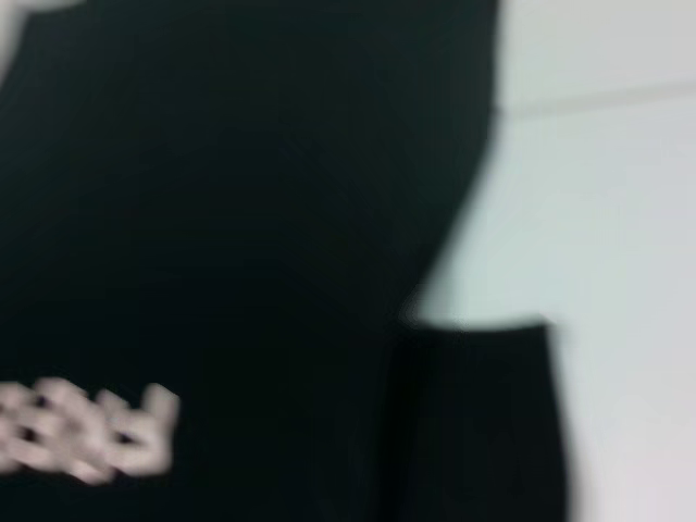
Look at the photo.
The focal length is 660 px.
For this image, determine the depth of the spot at (x=113, y=53). (Unit: cm)
Answer: 66.0 centimeters or so.
Which is nearer to us in this shot, the spot at (x=559, y=47) or the spot at (x=22, y=239)?
Answer: The nearer one is the spot at (x=559, y=47).
Is it the spot at (x=84, y=225) or the spot at (x=234, y=231) that's farther from the camera?
Answer: The spot at (x=84, y=225), it's more distant.
What distance is the spot at (x=8, y=189) from the camera at, in cm?
Answer: 61.5 centimeters.
Find the distance between the spot at (x=22, y=239) and the spot at (x=266, y=187). (Unit: cm)
Answer: I'd say 24.0 centimeters.
Please report the distance between the lens and the spot at (x=266, y=187). (Unit: cm)
Answer: Close to 47.3 centimeters.
Can you estimate how far the spot at (x=559, y=47) is from the spot at (x=8, y=189), in cm?
Answer: Around 49.5 centimeters, point to point.
